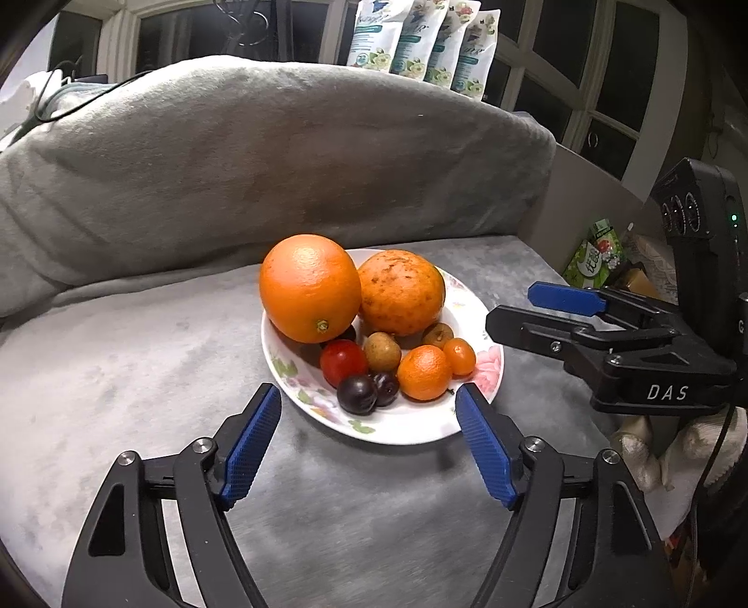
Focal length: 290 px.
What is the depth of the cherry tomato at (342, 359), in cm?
17.7
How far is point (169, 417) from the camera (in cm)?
15.0
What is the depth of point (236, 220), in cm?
22.7
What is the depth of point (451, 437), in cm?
17.5
